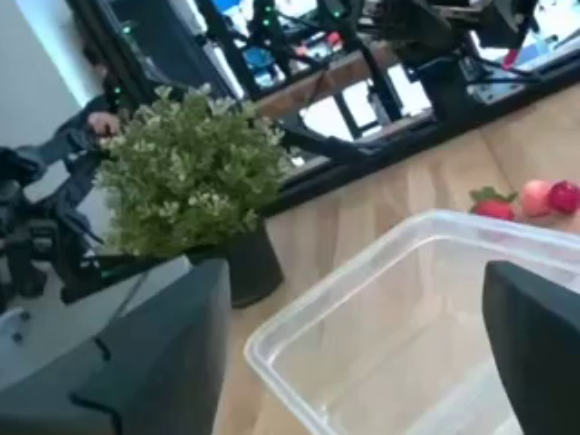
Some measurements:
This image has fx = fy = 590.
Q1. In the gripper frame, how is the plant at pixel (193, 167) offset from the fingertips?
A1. left by 11.6 centimetres, then down by 10.9 centimetres, then forward by 38.0 centimetres

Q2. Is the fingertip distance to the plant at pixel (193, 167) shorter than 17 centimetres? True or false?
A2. false

